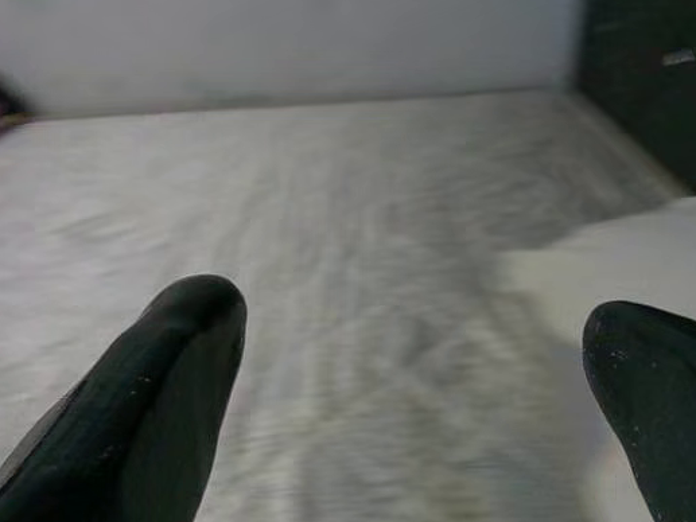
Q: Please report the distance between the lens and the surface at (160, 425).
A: 6.8 cm from the camera.
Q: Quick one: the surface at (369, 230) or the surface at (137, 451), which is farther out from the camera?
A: The surface at (369, 230) is further away.
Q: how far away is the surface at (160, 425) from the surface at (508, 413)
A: About 45.6 cm.
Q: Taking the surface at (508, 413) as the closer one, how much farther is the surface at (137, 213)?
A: It's 40.4 cm farther away.
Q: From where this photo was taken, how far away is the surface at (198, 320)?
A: 8.4 cm from the camera.
